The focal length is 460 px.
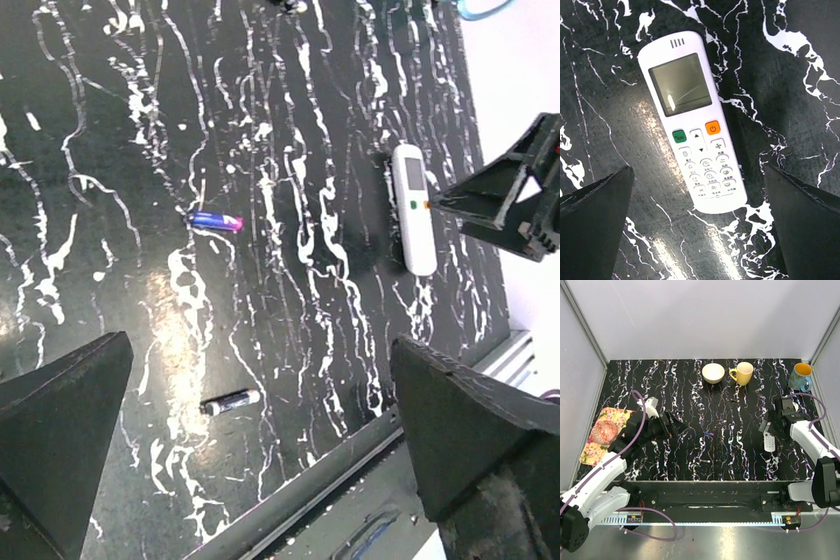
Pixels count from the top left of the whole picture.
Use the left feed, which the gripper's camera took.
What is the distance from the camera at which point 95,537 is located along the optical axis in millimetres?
259

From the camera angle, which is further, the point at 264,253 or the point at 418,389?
the point at 264,253

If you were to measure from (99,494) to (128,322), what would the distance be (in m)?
0.103

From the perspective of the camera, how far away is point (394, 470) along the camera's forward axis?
0.474 m

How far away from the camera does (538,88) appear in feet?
2.270

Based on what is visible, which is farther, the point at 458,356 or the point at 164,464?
the point at 458,356

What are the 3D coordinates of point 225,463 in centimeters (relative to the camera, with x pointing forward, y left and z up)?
(32.8, 4.0, -13.4)

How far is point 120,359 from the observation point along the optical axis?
0.139 m

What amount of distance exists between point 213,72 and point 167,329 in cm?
20.0

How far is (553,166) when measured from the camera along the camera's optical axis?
1.309ft

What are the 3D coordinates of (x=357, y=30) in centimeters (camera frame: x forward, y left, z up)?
(49.3, -8.3, 27.0)

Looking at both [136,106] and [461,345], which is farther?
[461,345]

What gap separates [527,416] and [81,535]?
10.6 cm

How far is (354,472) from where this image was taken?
0.433m

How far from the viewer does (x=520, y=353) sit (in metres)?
0.752

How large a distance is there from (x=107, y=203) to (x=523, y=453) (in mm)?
265

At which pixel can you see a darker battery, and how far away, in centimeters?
(231, 403), 32.5 centimeters

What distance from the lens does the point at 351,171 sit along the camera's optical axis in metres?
0.462
